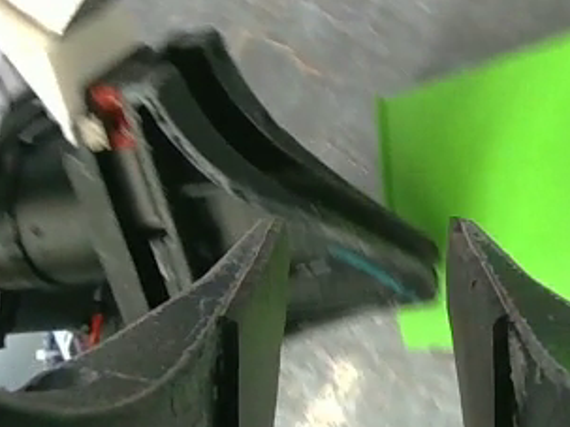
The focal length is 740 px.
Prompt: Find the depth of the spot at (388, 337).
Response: Depth: 33.4 cm.

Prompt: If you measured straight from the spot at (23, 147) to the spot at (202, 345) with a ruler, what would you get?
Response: It comes to 19.7 cm.

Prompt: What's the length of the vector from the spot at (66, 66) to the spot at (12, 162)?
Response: They're about 5.5 cm apart.

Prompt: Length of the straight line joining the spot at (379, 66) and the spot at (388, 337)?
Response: I'd say 12.6 cm.

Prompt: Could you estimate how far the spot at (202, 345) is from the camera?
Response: Roughly 8.8 cm.

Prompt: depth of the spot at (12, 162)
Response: The depth is 26.2 cm.

